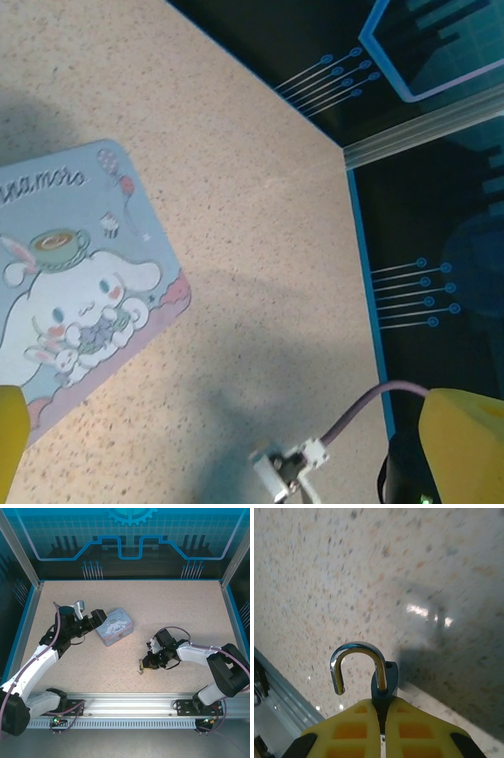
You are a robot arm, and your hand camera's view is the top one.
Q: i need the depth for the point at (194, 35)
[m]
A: Depth: 0.529 meters.
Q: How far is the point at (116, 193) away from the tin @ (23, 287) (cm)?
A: They're about 8.9 centimeters apart.
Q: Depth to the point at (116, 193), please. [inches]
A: It's roughly 10.5 inches from the lens.
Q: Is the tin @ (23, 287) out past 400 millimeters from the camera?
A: no
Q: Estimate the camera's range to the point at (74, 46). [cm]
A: The point at (74, 46) sits about 36.2 centimeters away.
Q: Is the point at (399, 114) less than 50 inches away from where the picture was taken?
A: yes
